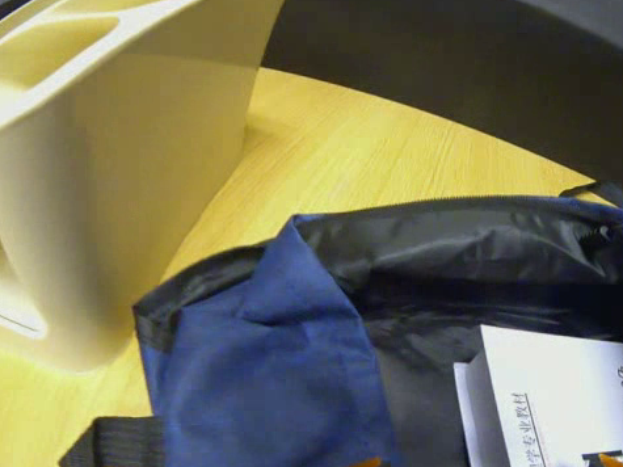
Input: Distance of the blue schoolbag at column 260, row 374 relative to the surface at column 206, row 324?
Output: 3.2 cm
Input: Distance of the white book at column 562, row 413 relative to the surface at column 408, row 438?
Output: 6.7 cm
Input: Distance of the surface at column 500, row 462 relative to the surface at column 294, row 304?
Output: 11.0 cm
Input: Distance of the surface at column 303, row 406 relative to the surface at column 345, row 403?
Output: 1.8 cm
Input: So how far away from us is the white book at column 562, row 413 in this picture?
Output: 12.8 cm
